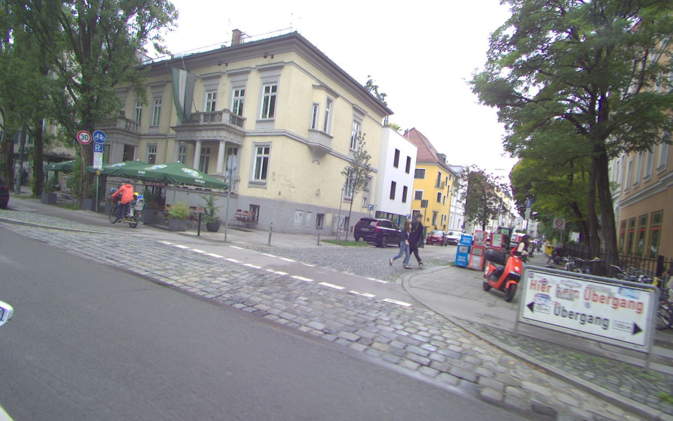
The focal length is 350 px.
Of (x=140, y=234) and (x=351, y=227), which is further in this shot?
(x=351, y=227)

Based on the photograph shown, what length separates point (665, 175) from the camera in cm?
1598

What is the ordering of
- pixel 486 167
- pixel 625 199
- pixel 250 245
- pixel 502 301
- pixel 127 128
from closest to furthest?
pixel 502 301
pixel 250 245
pixel 486 167
pixel 625 199
pixel 127 128

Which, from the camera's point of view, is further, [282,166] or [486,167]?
[282,166]

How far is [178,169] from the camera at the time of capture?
51.4ft

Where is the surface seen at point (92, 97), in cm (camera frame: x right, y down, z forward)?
(-1312, -631, 1845)

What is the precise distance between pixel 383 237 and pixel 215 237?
36.2ft

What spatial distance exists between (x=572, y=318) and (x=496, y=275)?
4.12m

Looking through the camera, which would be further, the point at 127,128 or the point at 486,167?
the point at 127,128

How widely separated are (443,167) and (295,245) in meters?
38.8

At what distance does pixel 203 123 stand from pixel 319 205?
8.90 m

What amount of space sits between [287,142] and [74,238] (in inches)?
506

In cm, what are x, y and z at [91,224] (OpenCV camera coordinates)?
(-897, 14, 1257)

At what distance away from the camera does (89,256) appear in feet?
24.5

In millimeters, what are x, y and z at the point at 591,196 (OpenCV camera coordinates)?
(13076, -1153, 17864)

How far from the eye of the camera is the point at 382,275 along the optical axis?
9419 mm

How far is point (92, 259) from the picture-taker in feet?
24.0

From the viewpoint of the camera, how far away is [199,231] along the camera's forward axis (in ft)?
49.2

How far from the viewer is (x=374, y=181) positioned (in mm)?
30948

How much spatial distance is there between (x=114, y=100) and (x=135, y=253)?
15284 millimetres

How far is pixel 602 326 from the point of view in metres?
4.55

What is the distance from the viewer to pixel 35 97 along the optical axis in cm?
1883

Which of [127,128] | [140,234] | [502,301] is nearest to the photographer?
[502,301]
